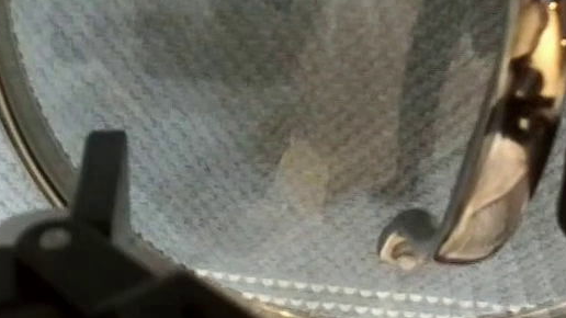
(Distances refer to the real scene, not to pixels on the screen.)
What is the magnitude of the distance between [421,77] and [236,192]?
6.5 cm

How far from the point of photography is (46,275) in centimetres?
10.7

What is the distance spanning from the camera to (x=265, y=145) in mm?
239

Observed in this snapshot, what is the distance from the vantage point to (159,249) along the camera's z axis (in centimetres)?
26.1

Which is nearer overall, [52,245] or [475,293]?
[52,245]

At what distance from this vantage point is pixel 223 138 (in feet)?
0.779

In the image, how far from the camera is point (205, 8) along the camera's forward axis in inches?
8.45

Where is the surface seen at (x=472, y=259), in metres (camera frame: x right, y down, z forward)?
(0.040, 0.021, 0.182)

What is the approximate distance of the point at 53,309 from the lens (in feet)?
0.353

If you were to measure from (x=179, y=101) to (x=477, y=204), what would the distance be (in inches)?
3.75

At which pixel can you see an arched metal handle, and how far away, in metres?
(535, 19), 0.155 metres

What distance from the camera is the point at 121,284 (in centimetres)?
10.3

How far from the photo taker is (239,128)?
0.773ft

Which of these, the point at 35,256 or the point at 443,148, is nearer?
the point at 35,256

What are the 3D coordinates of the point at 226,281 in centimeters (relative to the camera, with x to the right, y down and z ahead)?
(-1.9, 4.0, 26.8)

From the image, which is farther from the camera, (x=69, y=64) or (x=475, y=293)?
(x=475, y=293)

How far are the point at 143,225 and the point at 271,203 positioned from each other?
4.2 cm

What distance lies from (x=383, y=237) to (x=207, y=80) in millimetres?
76
